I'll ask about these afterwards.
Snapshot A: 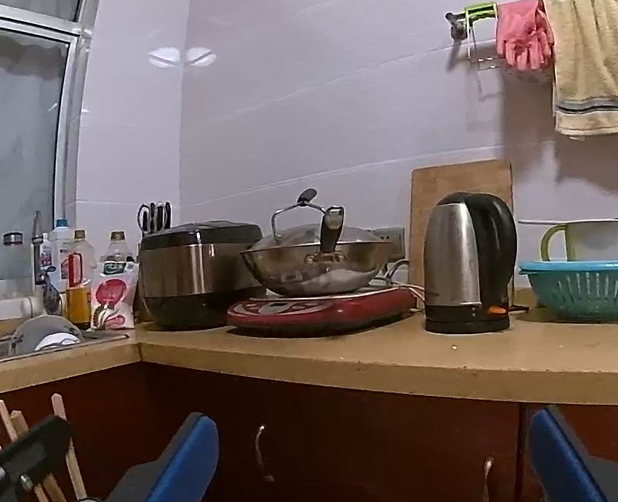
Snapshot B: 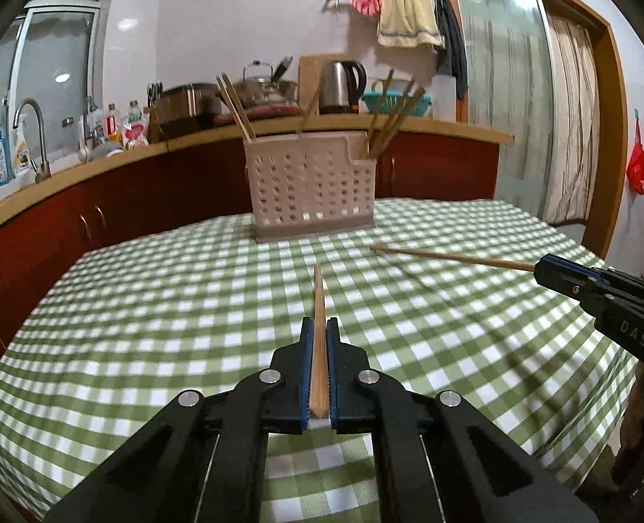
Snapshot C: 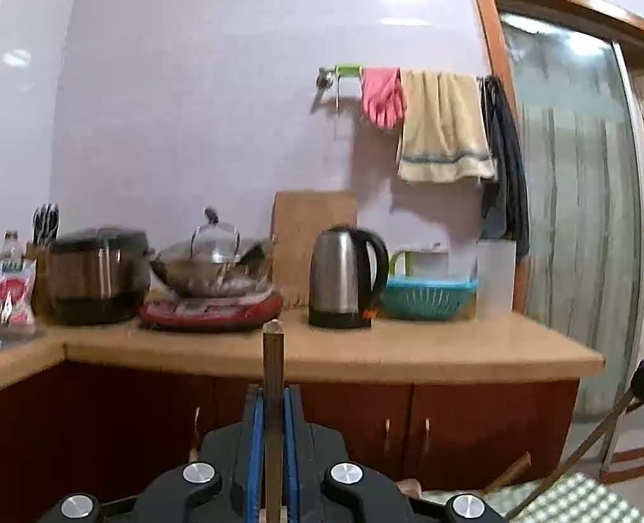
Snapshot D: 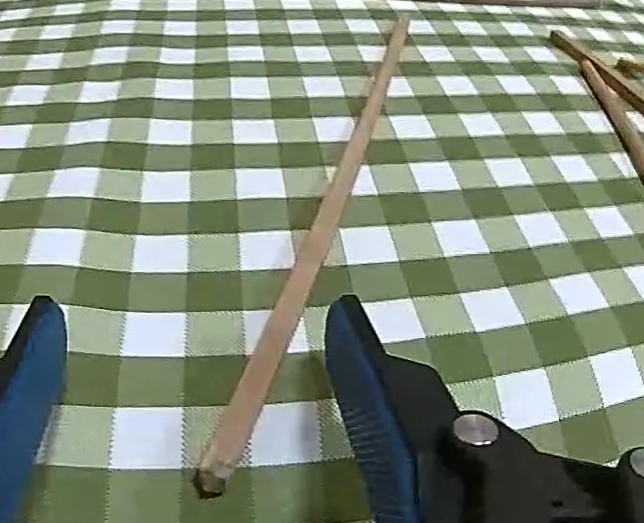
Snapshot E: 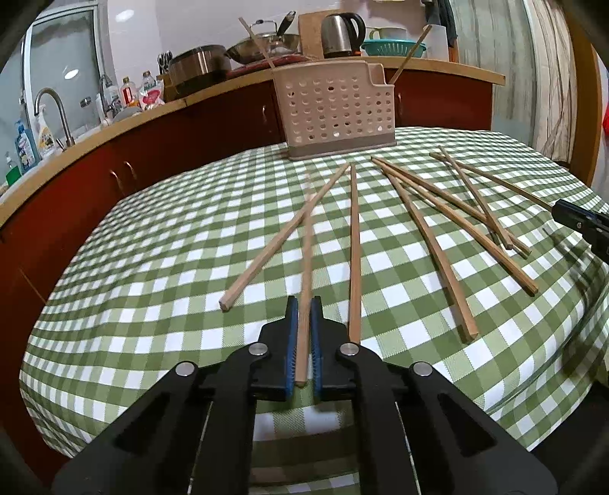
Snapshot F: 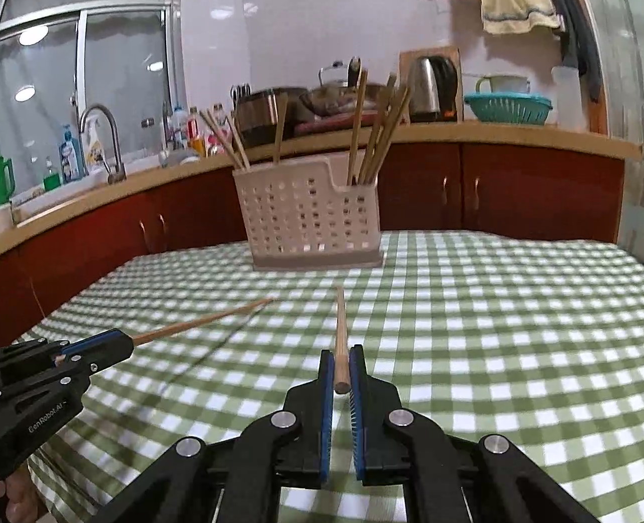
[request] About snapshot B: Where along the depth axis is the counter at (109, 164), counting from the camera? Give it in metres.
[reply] around 0.51 metres
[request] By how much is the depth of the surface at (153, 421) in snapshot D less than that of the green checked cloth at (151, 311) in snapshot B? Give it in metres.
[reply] 0.11 metres
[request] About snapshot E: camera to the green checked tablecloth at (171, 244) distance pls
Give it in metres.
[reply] around 0.22 metres
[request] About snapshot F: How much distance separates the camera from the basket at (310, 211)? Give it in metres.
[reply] around 0.38 metres
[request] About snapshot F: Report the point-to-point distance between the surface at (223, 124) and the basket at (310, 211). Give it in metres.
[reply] around 1.11 metres
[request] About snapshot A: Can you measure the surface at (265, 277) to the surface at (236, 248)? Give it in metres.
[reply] around 0.16 metres
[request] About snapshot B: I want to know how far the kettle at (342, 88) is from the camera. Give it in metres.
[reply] around 0.77 metres
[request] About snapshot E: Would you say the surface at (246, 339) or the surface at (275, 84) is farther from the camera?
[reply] the surface at (275, 84)
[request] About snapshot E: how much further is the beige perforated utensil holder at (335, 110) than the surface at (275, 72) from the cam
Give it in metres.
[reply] around 0.04 metres
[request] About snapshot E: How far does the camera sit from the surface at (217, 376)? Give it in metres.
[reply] around 0.06 metres
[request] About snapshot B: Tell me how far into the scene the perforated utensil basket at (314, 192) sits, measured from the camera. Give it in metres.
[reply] around 0.35 metres
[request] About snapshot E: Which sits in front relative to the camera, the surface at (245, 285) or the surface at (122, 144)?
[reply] the surface at (245, 285)
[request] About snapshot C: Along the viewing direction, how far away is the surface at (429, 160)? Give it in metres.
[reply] around 1.13 metres
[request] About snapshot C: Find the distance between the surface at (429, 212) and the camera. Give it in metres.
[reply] around 1.21 metres
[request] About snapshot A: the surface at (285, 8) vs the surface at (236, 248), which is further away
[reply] the surface at (285, 8)
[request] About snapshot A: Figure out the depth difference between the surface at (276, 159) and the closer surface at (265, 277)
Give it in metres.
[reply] around 0.48 metres
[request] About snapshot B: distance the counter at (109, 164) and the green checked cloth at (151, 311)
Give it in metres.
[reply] around 0.59 metres
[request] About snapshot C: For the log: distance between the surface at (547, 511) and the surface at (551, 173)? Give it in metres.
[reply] around 1.40 metres
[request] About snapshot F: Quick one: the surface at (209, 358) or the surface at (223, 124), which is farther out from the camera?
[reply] the surface at (223, 124)
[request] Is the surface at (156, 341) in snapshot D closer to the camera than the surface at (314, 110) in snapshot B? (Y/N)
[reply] Y
